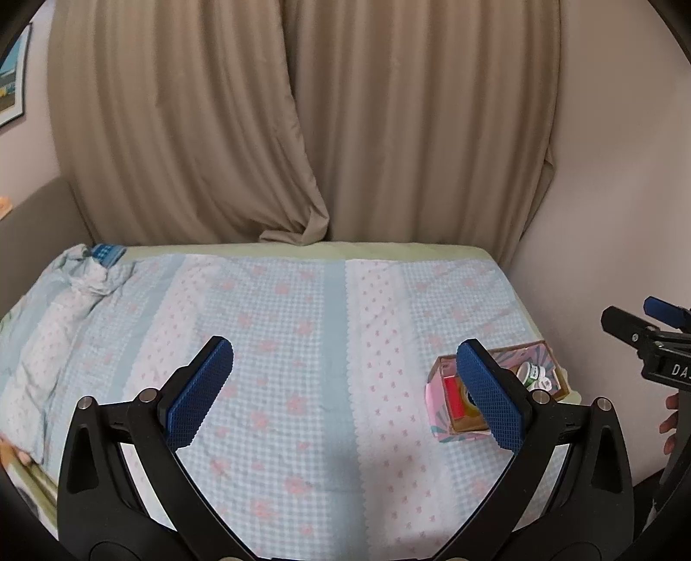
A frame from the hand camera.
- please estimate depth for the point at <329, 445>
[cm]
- roughly 48.8 cm
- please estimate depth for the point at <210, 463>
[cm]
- roughly 41.9 cm
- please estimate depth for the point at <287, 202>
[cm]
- roughly 85.1 cm
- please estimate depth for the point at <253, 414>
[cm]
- roughly 53.2 cm
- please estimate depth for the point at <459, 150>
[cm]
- roughly 78.6 cm
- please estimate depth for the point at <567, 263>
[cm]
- roughly 67.5 cm
